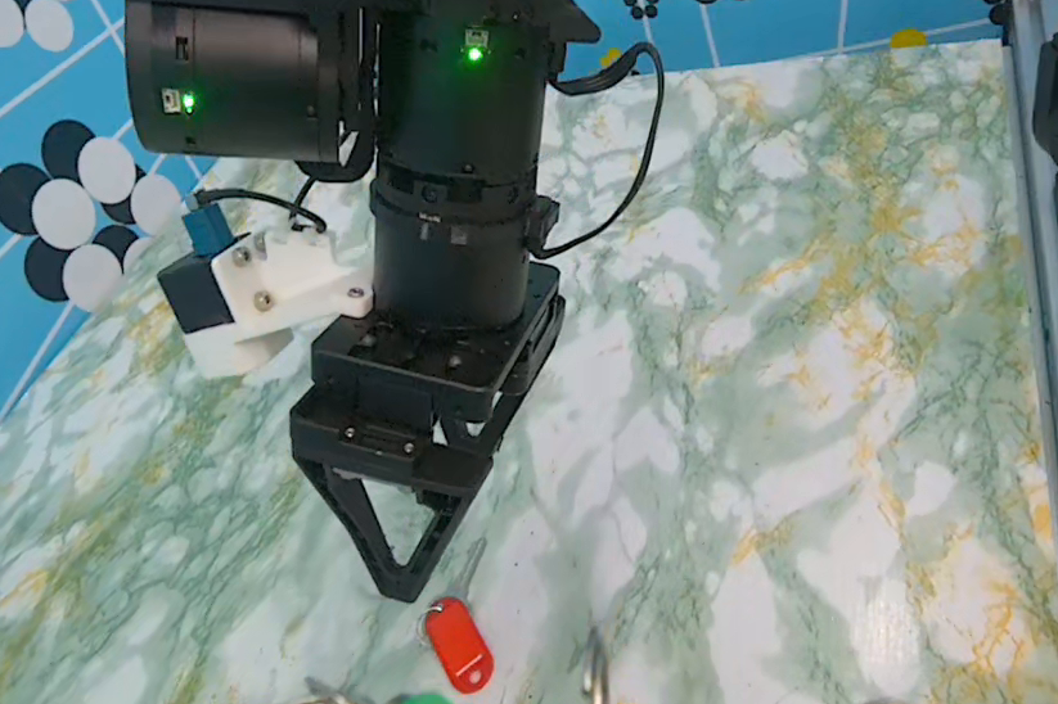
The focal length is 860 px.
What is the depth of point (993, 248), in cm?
50.3
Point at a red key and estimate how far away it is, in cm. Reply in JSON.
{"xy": [453, 631], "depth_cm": 42.4}
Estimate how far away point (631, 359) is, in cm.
52.3
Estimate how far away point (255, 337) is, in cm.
33.4
